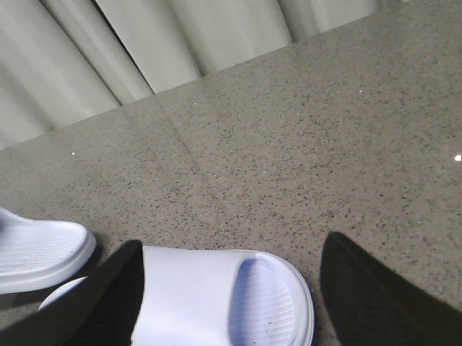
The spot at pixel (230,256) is 3.8 cm above the floor.
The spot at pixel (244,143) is 0.0 cm above the floor.
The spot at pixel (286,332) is 2.2 cm above the floor.
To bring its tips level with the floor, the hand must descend 14.4 cm.
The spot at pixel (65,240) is 3.3 cm above the floor.
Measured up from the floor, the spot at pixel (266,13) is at 6.2 cm.
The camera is 23.6 cm above the floor.
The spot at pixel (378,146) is 0.0 cm above the floor.
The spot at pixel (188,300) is 4.8 cm above the floor.
